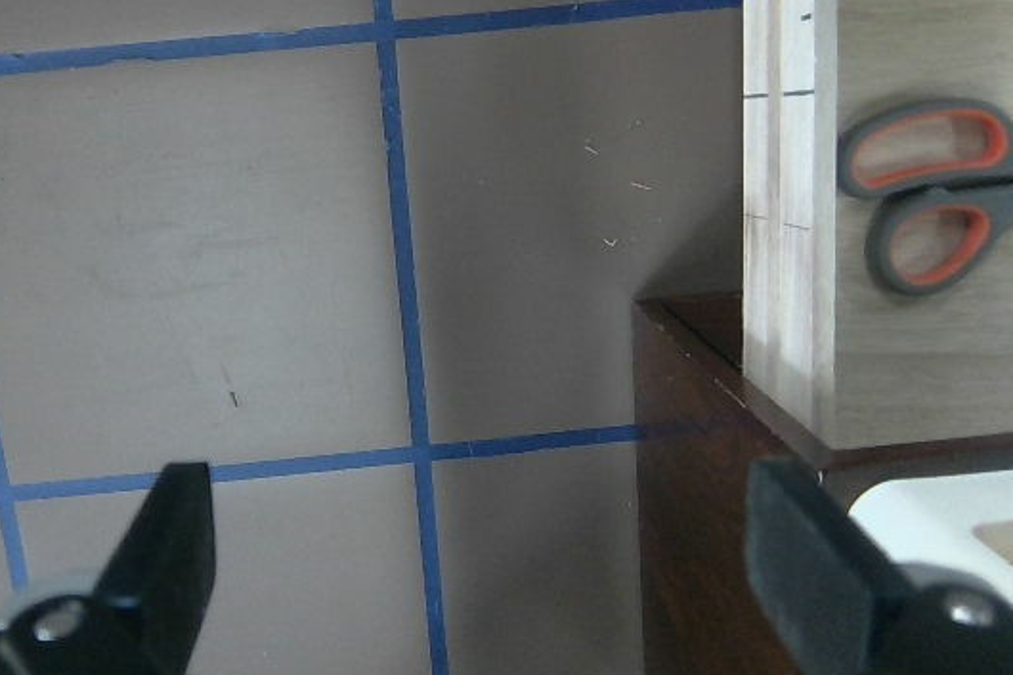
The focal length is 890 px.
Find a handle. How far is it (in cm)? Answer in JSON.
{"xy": [933, 142], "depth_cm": 35.5}
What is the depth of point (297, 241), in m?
0.48
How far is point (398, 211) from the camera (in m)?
0.48
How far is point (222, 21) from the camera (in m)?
0.46
